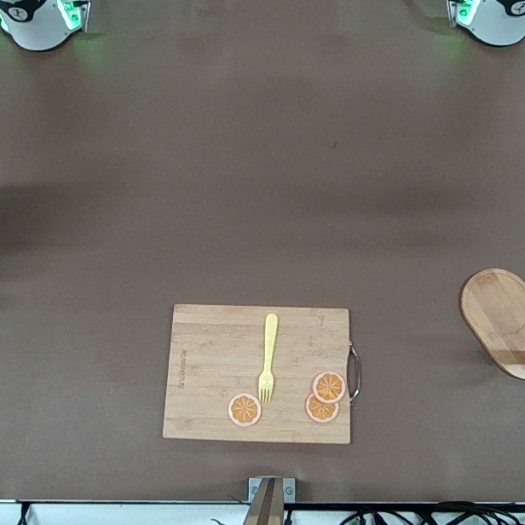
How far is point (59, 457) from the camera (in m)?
0.989
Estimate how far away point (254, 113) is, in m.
1.227
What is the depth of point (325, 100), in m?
1.236
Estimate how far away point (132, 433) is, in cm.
100.0
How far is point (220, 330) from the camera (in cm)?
104.5
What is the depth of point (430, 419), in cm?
99.7
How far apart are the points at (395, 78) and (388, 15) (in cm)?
17.2
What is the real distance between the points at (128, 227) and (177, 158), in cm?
17.9
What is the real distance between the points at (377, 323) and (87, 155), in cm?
69.3
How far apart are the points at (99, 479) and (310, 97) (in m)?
0.857
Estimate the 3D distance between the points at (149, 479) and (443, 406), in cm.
53.3
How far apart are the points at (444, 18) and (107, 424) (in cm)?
112.8
